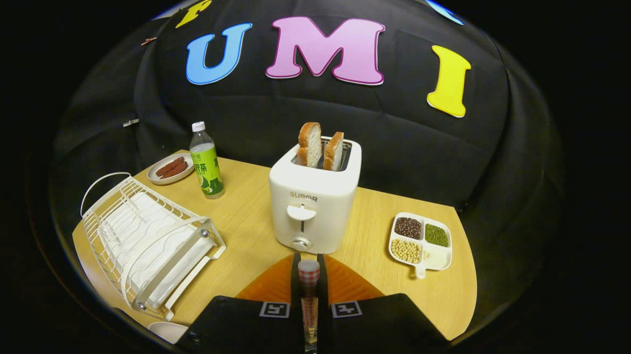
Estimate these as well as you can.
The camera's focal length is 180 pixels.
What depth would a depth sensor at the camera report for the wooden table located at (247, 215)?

0.365 metres

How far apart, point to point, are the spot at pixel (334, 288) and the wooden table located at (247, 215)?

0.328 metres

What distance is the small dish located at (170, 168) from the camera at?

0.472 metres

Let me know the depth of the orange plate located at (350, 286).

0.083 metres

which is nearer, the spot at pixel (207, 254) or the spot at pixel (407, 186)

The spot at pixel (207, 254)

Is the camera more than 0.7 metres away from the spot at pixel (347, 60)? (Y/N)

N

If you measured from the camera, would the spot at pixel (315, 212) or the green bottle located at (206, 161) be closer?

The spot at pixel (315, 212)

